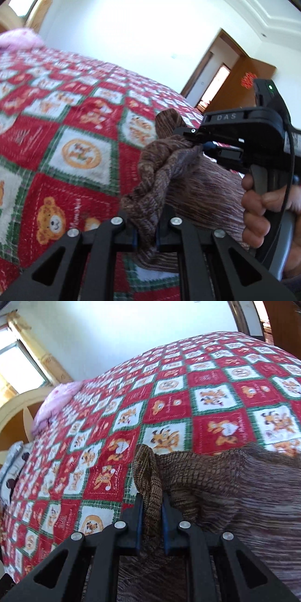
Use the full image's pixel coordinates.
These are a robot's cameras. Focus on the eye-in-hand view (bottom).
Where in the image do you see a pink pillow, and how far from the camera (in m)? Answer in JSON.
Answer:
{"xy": [56, 402], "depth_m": 0.986}

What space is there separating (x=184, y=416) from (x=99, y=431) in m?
0.223

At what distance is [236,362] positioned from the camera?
0.289 metres

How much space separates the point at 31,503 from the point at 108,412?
40.0 cm

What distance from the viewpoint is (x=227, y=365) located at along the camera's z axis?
29.3 centimetres

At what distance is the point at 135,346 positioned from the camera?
1585 mm

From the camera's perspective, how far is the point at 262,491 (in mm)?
92

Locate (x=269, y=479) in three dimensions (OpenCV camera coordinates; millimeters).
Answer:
(110, 24, 95)

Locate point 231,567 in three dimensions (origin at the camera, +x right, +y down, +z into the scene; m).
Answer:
(0.033, 0.045, 0.035)

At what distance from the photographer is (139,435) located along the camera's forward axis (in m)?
0.256

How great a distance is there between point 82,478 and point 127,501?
0.138 metres

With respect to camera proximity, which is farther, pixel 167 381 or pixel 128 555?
pixel 167 381

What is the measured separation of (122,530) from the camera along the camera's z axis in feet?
0.216

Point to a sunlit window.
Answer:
(14, 363)

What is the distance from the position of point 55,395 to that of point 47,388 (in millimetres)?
442

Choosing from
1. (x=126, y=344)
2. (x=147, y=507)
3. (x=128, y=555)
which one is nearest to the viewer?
(x=128, y=555)

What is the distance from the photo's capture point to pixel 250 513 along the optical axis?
0.088 metres

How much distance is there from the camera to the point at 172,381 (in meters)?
0.340

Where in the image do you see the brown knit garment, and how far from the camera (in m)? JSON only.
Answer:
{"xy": [265, 497], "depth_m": 0.088}

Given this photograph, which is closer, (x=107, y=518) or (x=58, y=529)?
(x=107, y=518)
